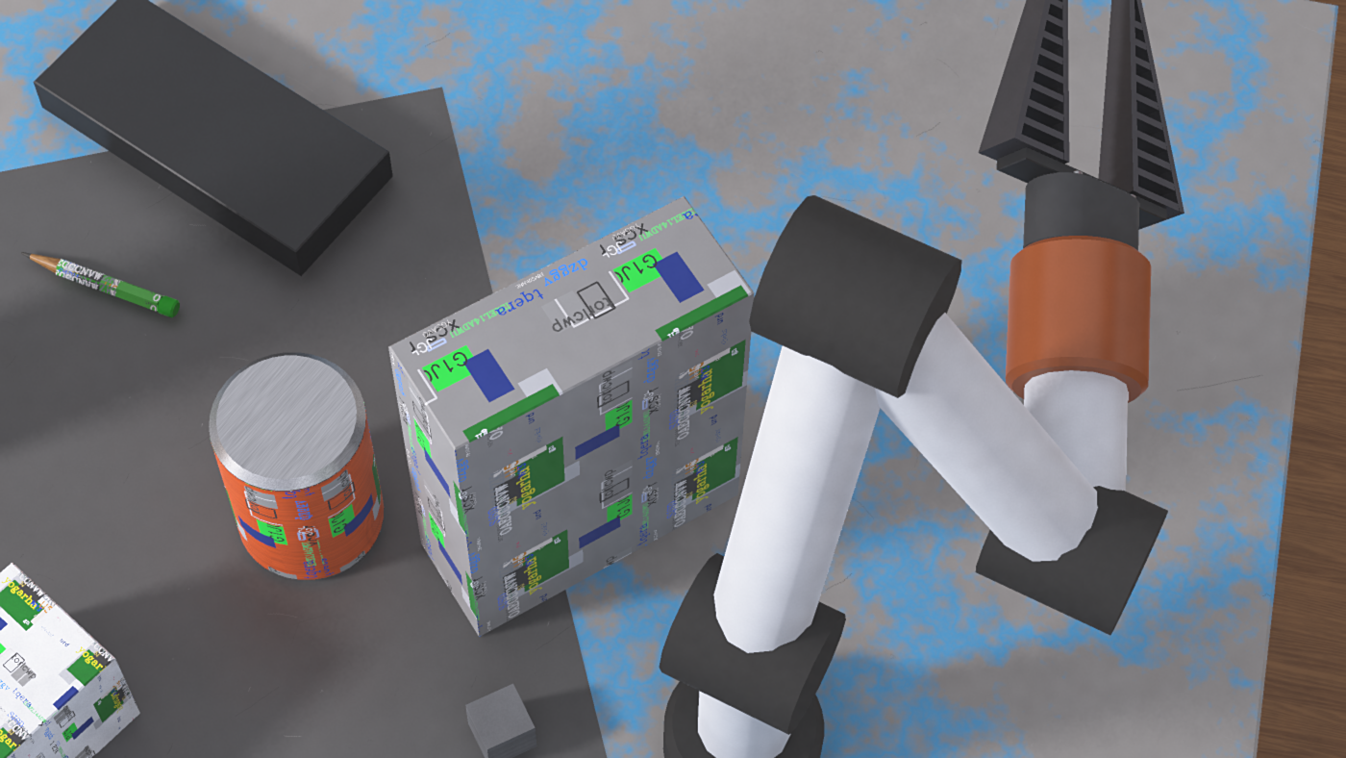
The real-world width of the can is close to 0.07 meters.
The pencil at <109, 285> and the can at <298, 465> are 0.22 meters apart.
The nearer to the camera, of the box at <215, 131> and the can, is the can.
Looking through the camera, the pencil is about 1.37 meters away.
